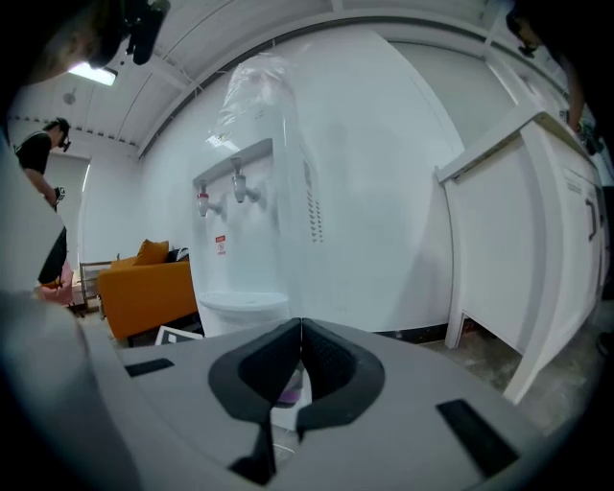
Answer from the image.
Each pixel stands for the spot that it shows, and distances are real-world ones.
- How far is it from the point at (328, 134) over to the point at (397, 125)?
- ~35.2 centimetres
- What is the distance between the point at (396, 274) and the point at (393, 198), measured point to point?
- ~32.3 centimetres
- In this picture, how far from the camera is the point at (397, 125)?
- ~50.8 centimetres
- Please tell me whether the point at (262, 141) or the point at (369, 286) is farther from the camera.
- the point at (369, 286)
